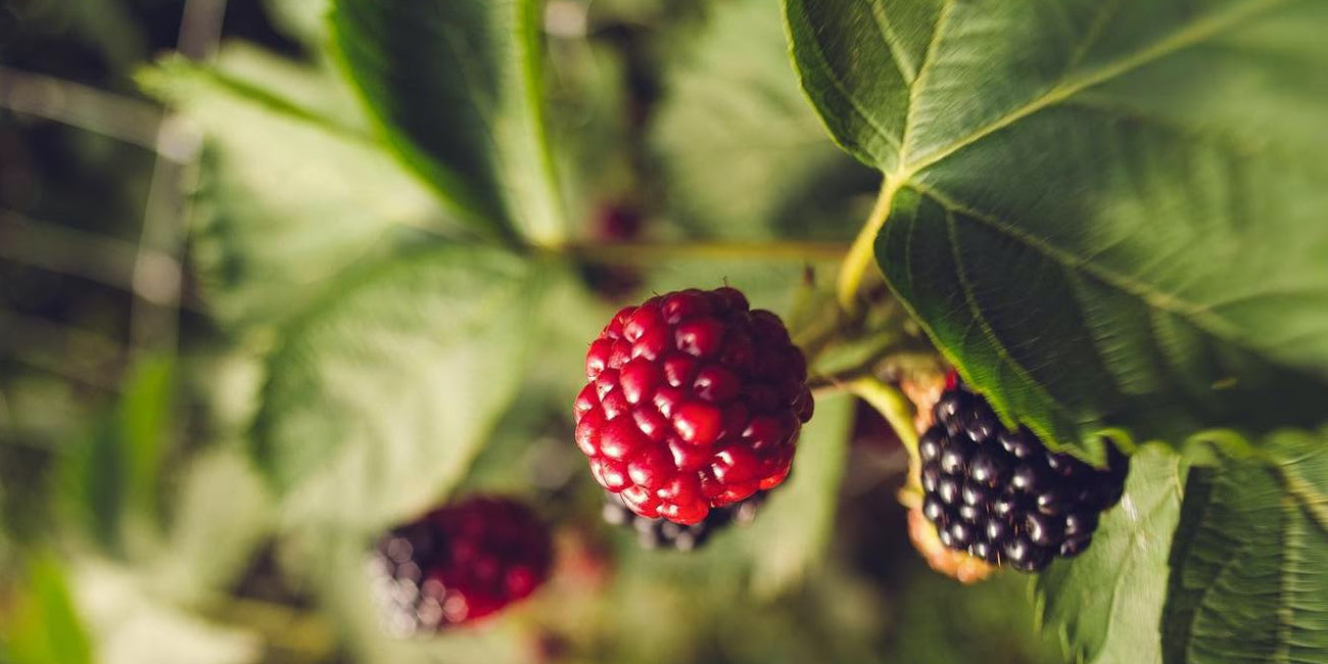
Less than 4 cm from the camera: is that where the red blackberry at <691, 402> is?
No.
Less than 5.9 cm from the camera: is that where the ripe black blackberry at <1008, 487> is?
No.
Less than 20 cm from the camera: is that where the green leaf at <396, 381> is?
Yes.
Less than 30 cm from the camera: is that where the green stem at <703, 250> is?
Yes.
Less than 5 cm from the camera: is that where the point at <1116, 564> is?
No.
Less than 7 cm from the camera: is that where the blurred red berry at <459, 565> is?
No.
